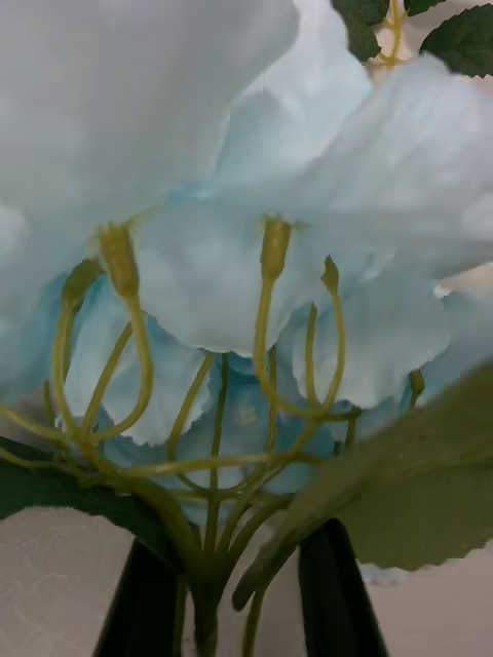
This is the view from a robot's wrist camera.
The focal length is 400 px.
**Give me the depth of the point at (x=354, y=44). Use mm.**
From where the picture was taken, the point at (x=354, y=44) is about 153 millimeters away.

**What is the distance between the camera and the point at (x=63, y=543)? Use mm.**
Seen from the camera, the point at (x=63, y=543) lies at a depth of 121 millimeters.

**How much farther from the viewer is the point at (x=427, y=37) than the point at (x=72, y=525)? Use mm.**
The point at (x=427, y=37) sits deeper in the scene than the point at (x=72, y=525), by 26 millimeters.

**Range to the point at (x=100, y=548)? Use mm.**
The point at (x=100, y=548) sits 121 millimeters from the camera.

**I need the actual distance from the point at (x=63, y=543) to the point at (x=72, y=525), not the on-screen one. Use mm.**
The point at (x=63, y=543) and the point at (x=72, y=525) sit about 6 millimeters from each other.

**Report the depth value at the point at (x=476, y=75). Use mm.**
The point at (x=476, y=75) is at a depth of 135 millimeters.

